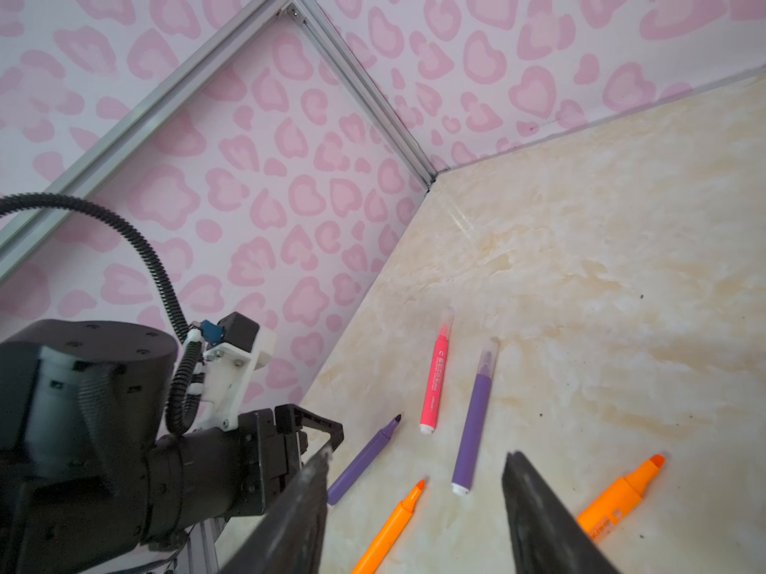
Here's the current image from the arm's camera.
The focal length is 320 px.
1. Does the pink pen near <439, 355> miss out on being the more distant of it and the orange highlighter pen near <622, 497> from the lens?
No.
2. If a sideways scanning beam hits the orange highlighter pen near <622, 497> after the purple pen near <462, 481>, is it travelling toward the right or left?
Right.
3. To get the orange highlighter pen near <622, 497> out of the picture by the longest sideways route, do I slide it left or right?
Left.
4. Adding atmospheric haze in post, where far objects fade toward gray, which of the pink pen near <439, 355> or the orange highlighter pen near <622, 497> would fade more toward gray?
The pink pen.
